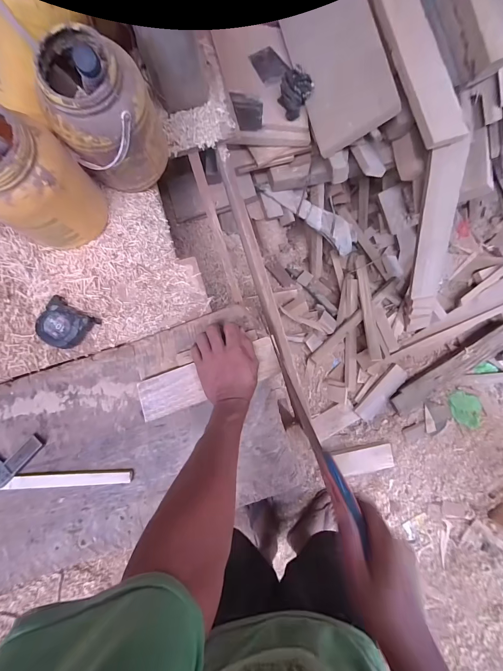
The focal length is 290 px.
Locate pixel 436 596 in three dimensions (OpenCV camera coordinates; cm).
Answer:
(76.4, 107.7, 119.9)

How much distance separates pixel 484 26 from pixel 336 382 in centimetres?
99.2

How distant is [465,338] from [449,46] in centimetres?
92.3

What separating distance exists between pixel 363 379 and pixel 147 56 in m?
1.112

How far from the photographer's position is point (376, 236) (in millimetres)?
1212

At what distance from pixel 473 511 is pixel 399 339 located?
0.794m

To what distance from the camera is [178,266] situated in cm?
60.4

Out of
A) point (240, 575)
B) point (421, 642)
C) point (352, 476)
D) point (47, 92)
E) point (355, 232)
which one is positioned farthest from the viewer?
point (352, 476)

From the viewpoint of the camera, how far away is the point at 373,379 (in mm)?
1147

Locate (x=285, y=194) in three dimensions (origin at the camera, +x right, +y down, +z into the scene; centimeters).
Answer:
(11.0, -45.1, 92.5)

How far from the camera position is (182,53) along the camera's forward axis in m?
0.497

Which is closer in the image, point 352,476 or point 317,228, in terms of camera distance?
point 317,228

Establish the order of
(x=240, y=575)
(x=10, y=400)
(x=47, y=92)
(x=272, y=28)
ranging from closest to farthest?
(x=47, y=92) → (x=10, y=400) → (x=240, y=575) → (x=272, y=28)

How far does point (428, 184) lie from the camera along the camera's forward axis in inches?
30.02

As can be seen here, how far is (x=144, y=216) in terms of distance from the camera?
0.598 m

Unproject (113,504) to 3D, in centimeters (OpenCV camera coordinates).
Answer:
(-25.3, 30.9, 53.1)

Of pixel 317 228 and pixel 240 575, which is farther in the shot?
pixel 317 228

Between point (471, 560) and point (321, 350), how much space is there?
3.597ft

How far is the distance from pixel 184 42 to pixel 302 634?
1.032m

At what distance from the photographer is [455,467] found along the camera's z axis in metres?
1.223

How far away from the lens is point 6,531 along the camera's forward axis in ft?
1.701

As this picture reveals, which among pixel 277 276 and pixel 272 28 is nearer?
pixel 272 28

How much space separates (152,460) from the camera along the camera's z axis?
1.768ft
